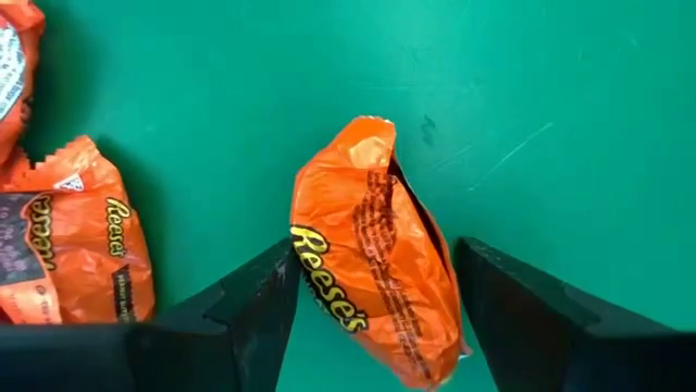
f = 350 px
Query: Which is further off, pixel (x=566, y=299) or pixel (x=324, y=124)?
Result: pixel (x=324, y=124)
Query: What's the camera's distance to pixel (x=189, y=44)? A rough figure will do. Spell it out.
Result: four inches
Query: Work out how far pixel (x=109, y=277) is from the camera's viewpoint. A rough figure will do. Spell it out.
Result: four inches
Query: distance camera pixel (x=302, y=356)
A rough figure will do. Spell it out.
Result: four inches
